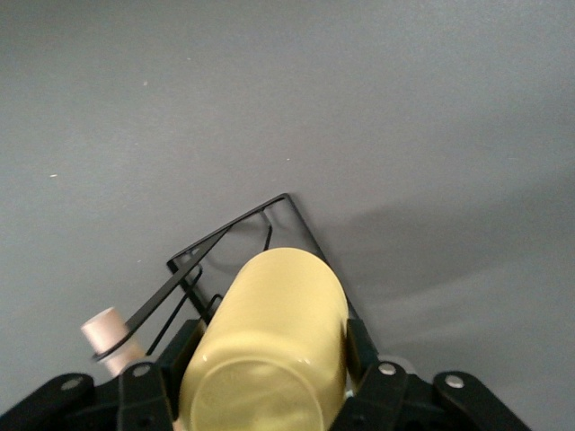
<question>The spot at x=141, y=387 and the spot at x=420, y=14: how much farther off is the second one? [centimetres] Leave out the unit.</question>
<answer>15.4</answer>
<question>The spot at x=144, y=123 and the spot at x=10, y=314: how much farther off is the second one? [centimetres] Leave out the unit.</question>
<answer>6.6</answer>
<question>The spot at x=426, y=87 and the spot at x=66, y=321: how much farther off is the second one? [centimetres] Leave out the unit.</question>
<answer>9.2</answer>
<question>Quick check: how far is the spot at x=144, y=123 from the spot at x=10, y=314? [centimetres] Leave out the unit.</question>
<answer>26.2</answer>
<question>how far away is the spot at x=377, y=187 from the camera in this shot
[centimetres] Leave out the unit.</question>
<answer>29.6</answer>
